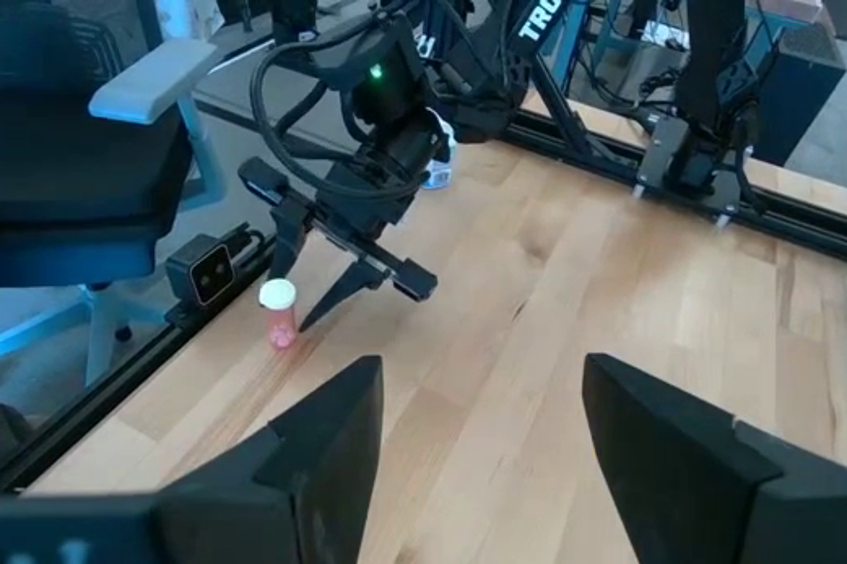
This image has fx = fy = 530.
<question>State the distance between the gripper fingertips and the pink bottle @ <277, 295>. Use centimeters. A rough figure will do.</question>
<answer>Roughly 33 centimeters</answer>
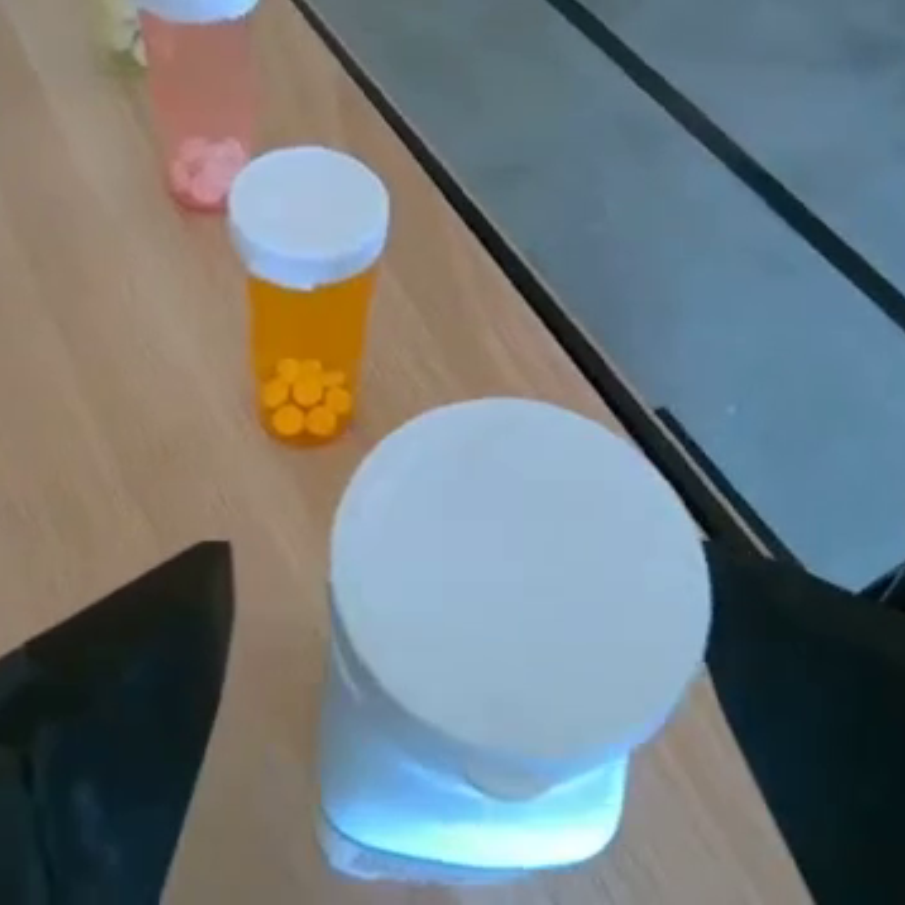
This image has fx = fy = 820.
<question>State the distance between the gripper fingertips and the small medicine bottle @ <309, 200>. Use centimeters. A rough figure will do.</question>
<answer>Roughly 7 centimeters</answer>
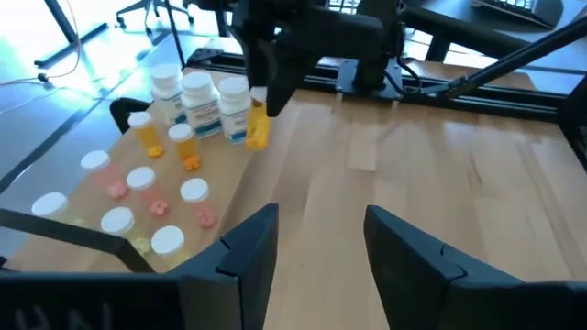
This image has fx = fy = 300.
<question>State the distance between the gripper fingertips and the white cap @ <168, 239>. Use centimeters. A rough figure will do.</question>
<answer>Roughly 20 centimeters</answer>
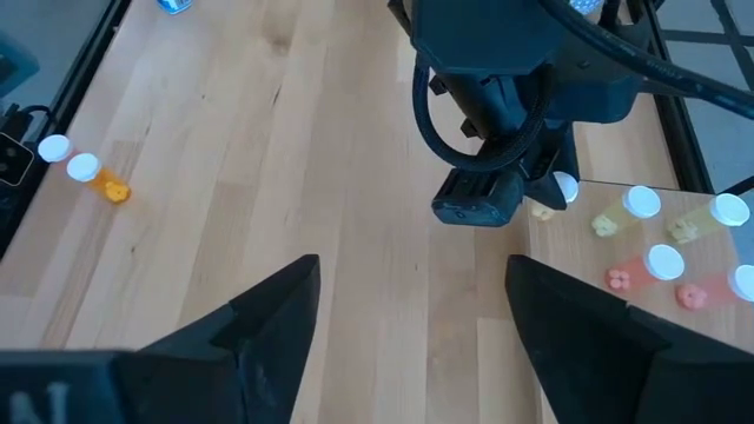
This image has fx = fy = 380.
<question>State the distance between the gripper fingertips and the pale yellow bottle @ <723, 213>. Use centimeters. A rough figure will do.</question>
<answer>Roughly 34 centimeters</answer>
